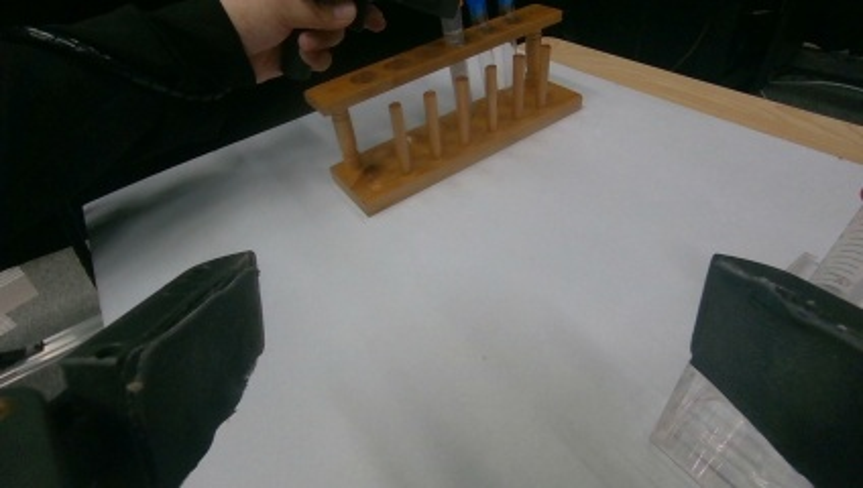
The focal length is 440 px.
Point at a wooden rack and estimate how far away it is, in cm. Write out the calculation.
Location: (381, 173)
Edge pixels: (343, 150), (548, 72)
Span in pixels = sqrt((548 - 343)**2 + (150 - 72)**2) = 219 px
Actual span ~ 19.5 cm
Distance from the camera = focal length * actual span / span in pixels = 440 * 19.5 / 219 = 39.2 cm
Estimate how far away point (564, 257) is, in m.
0.293
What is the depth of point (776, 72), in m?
1.480
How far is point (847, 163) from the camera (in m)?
0.325
